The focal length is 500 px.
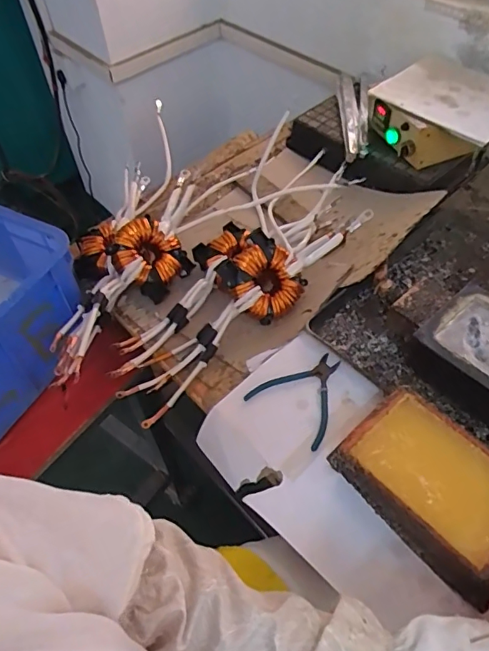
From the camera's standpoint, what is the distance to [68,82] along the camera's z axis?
5.017 feet

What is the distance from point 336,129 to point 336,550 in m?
0.845

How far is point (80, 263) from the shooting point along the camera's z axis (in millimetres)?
895

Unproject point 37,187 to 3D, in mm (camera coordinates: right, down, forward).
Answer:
(-794, -531, 1909)

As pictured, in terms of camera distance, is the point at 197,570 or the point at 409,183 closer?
the point at 197,570

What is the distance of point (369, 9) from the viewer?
3.854 feet

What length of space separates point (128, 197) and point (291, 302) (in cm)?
41.6

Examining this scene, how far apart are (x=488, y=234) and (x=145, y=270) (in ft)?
2.011

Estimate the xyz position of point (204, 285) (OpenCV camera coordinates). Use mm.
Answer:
(-69, -68, 847)

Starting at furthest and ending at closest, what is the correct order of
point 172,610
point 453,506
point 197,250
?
point 197,250 > point 453,506 > point 172,610

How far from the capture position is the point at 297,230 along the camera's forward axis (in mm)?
894

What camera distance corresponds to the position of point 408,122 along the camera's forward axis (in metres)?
0.929

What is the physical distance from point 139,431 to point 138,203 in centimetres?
56.5

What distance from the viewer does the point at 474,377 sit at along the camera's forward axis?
0.637m

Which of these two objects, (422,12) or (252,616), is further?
(422,12)

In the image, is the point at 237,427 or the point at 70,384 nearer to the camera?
the point at 237,427

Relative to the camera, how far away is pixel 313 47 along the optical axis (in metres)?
1.332

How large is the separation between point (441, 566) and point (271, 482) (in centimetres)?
21.8

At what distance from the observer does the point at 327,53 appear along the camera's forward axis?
1.300 metres

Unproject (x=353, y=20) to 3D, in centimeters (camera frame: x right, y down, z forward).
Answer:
(26.9, -75.2, 123.0)

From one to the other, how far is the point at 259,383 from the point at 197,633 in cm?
37.3

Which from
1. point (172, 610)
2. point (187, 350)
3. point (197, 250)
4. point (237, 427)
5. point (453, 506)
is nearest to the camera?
point (172, 610)

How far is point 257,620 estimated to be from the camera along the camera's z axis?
1.242ft
